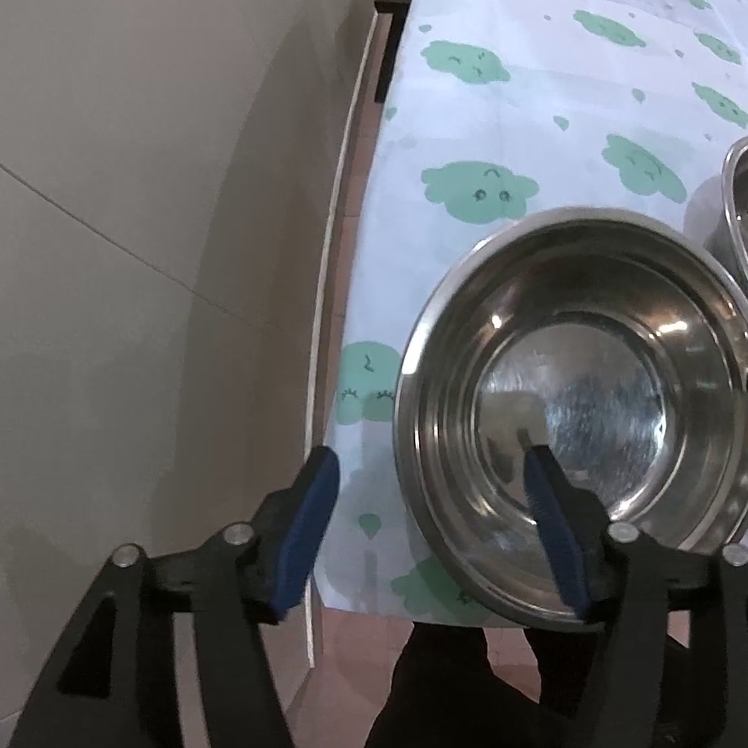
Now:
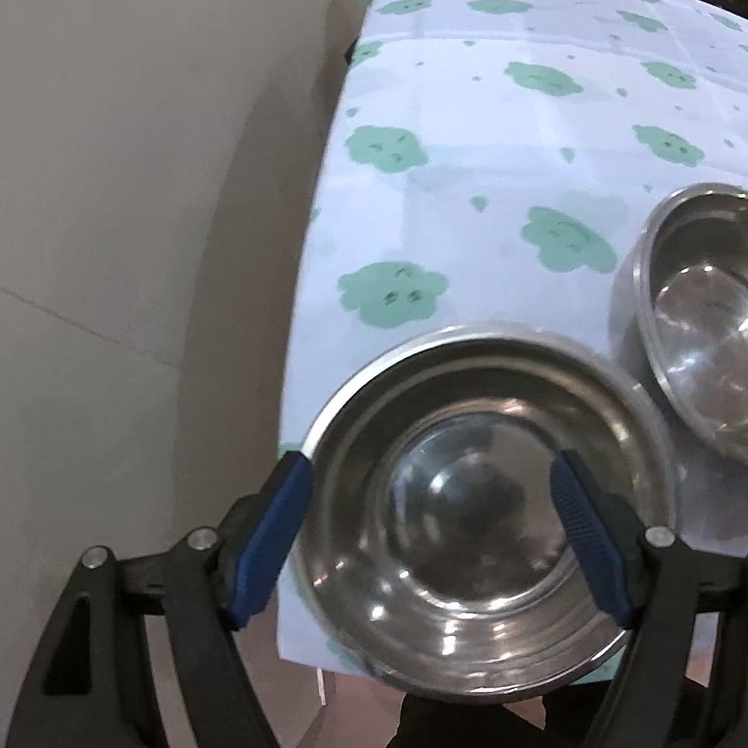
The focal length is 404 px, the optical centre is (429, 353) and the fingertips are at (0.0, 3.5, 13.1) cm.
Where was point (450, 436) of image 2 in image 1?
[547, 334]
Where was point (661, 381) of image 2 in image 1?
out of view
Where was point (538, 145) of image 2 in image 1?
[611, 82]
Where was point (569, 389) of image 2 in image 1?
[673, 286]
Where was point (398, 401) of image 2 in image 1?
[505, 290]
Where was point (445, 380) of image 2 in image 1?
[552, 271]
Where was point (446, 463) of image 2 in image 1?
[543, 362]
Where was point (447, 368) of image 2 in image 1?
[558, 254]
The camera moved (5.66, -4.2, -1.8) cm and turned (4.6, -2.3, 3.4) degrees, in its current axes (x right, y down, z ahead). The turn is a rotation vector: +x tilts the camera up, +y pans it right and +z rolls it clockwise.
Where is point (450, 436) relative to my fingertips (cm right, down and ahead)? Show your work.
Match in image 1: (547, 334)
Lens distortion: small
With the camera's turn undone = (547, 334) rotated by (-4.6, 2.3, -3.4) degrees = (564, 359)
Shift in x = 564 - 450 = 114 px
Pixels from centre = 564 - 429 = 135 px
Depth = (focal length × move right - pixels from centre × move ahead) / shift = (404 × 5.66 - 135 × (-1.8)) / 114 = (2286.64 - (-243)) / 114 = 2529.64 / 114 = 22.2 cm
Right of the camera = (x - centre x) × depth / focal length = (450 - 429) × 22.2 / 404 = 1.2 cm
Down from the camera = (y - centre y) × depth / focal length = (436 - 353) × 22.2 / 404 = 4.6 cm
Offset = (right, down, depth) - fingertips = (1.2, 4.6, 22.2) - (0.0, 3.5, 13.1) = (1.2, 1.1, 9.1) cm
Between the fingers? no
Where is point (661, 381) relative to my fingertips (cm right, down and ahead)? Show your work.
Match in image 1: out of view, so can't triangulate
Depth by eye ≈ 16.7 cm
Right of the camera ≈ 10.9 cm
Down from the camera ≈ 1.3 cm
Offset = (right, down, depth) - fingertips = (10.9, 1.3, 16.7) - (0.0, 3.5, 13.1) = (10.9, -2.2, 3.6) cm
Between the fingers? no
